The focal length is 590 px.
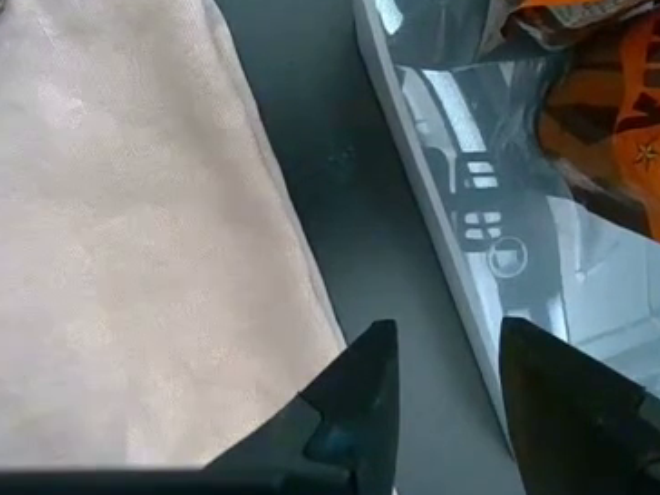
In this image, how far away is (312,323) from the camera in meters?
0.159

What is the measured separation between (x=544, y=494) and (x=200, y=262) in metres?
0.107

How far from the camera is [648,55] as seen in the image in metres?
0.116

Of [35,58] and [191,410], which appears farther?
[191,410]

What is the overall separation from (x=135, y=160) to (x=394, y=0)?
0.258 ft

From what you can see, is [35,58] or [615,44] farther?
[35,58]

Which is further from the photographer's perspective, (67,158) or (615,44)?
(67,158)

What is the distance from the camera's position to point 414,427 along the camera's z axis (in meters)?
0.177

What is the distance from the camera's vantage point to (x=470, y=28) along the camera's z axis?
6.08 inches

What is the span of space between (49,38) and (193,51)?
0.035 metres

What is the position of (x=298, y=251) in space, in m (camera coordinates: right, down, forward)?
(-0.008, 0.001, 0.157)

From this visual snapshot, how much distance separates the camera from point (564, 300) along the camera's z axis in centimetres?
17.1

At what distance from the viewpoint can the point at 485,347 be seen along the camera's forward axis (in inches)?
6.74

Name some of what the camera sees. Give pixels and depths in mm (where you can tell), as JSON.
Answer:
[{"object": "beige cloth", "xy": [44, 234], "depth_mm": 158}, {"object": "clear bin", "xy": [659, 361]}]

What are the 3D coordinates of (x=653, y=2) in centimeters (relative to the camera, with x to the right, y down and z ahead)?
(6.8, -5.2, 11.7)

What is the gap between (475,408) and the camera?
0.582ft

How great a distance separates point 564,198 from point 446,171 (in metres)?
0.036

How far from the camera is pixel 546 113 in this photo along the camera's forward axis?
5.85 inches
